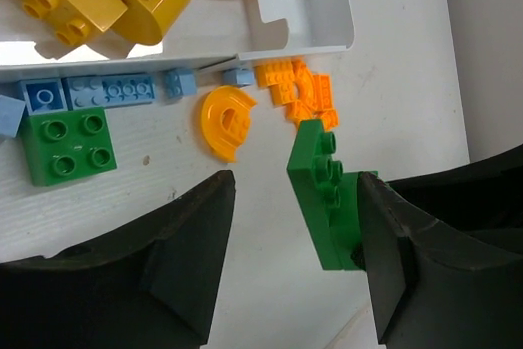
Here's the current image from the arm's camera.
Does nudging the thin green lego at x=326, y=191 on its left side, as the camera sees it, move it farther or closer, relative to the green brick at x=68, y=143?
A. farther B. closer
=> A
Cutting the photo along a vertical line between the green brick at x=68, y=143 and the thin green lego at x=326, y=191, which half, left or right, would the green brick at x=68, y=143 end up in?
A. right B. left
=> B
